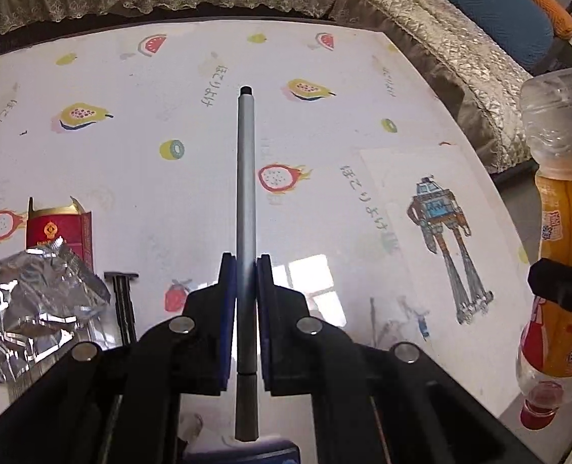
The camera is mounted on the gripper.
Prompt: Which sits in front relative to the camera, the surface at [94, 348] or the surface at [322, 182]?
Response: The surface at [94, 348]

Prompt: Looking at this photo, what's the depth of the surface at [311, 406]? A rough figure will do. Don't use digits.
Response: Two hundred thirty-three millimetres

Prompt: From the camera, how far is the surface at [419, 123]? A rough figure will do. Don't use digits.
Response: Four hundred twenty-three millimetres

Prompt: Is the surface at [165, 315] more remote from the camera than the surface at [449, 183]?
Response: No

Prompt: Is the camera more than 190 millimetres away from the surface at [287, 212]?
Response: Yes

